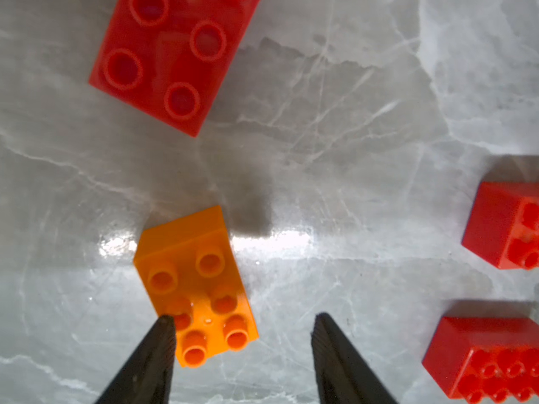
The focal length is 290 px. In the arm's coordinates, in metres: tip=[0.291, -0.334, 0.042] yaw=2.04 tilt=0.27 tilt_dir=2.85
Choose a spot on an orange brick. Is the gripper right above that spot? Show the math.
Orange brick: at (194, 285)
Spot straight below the gripper: (238, 315)
Gap right in the picture: about -0.015 m
Gap up in the picture: about 0.012 m
Picture right, in the arm's axes = (cos(yaw), sin(yaw)) = (cos(2.04), sin(2.04)) = (-0.452, 0.892)
Picture up, in the arm's axes = (-sin(yaw), cos(yaw)) = (-0.892, -0.452)
Move = gap right * picture right + gap up * picture up = -0.015 * (-0.452, 0.892) + 0.012 * (-0.892, -0.452) = (-0.004, -0.019) m
Target = tip + move = (0.291, -0.334) + (-0.004, -0.019) = (0.287, -0.353) m
Length of the move = sqrt((-0.004)^2 + (-0.019)^2) = 0.019 m
Lined up (within 0.02 m)? 0.019 < 0.02, so yes
